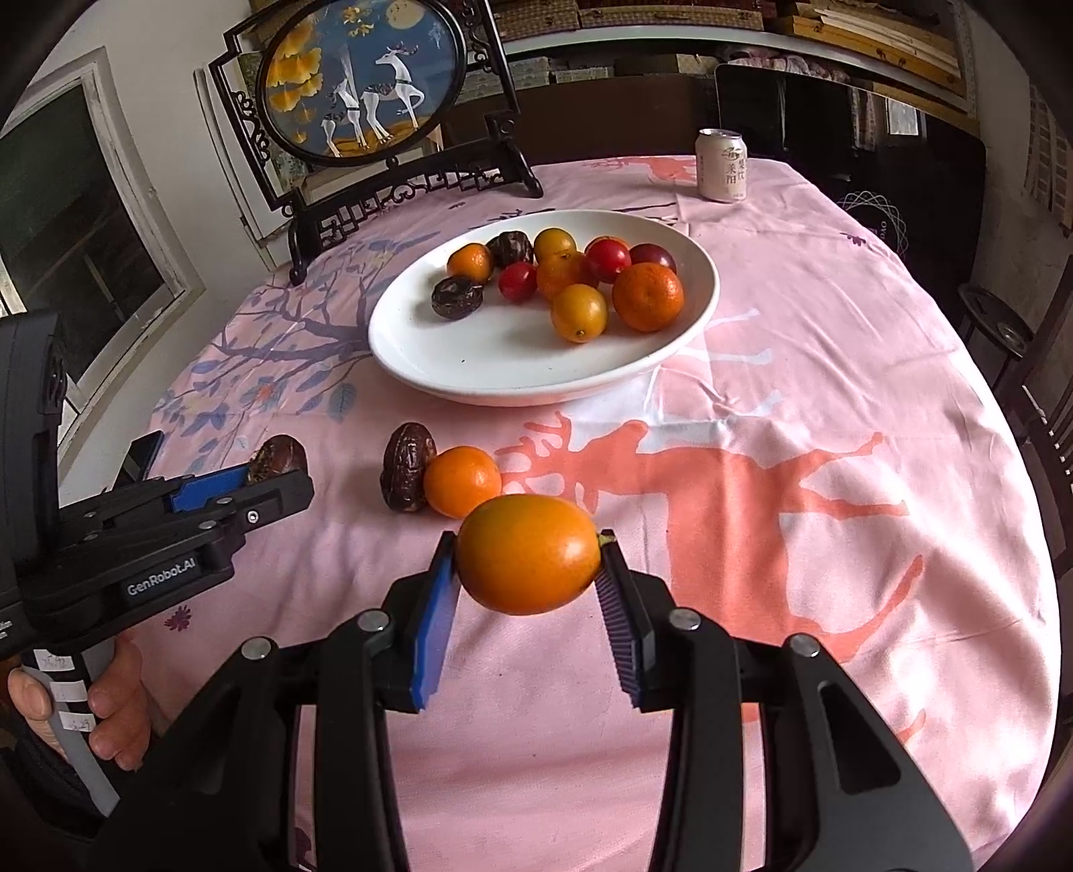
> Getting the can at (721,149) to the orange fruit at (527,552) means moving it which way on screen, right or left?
Left
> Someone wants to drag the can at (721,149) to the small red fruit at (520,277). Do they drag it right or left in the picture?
Left
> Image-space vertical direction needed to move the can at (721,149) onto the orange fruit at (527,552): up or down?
Down
